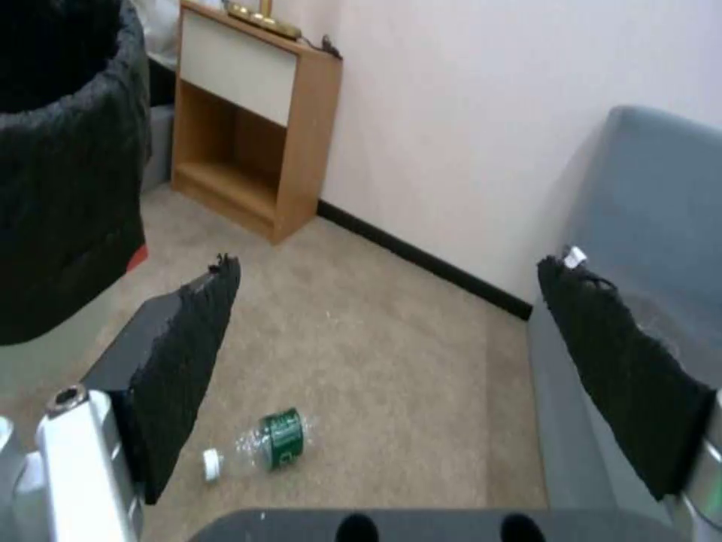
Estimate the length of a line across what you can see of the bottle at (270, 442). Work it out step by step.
Actual size ≈ 19.1 cm
Endpoints: (203, 463), (312, 429)
Size in pixels = √((312 - 203)² + (463 - 429)²) = 114 px
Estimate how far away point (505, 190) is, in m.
1.187
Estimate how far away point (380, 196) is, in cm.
131.4
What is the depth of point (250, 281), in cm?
94.7
